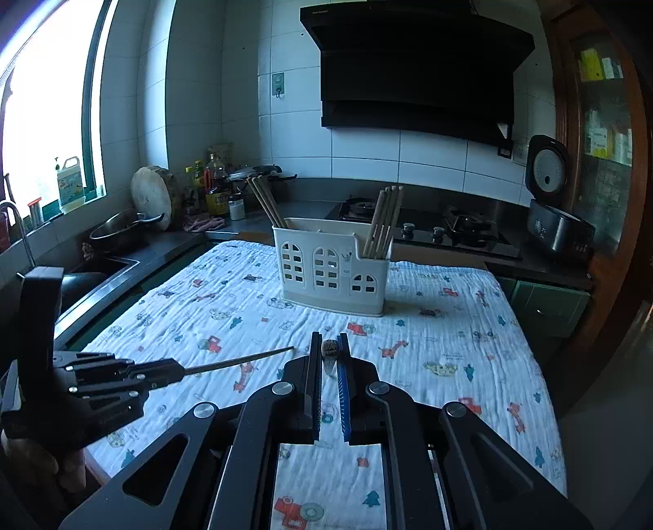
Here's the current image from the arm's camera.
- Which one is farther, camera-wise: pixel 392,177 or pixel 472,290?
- Pixel 392,177
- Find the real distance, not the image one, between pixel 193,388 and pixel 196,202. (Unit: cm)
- 93.9 centimeters
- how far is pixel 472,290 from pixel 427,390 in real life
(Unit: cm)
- 30.1 centimeters
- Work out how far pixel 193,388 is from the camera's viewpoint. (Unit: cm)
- 28.3 centimeters
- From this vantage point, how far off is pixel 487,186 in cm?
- 97.8 centimeters
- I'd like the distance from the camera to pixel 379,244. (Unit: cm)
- 34.9 centimeters
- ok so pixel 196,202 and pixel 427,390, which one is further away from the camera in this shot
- Pixel 196,202
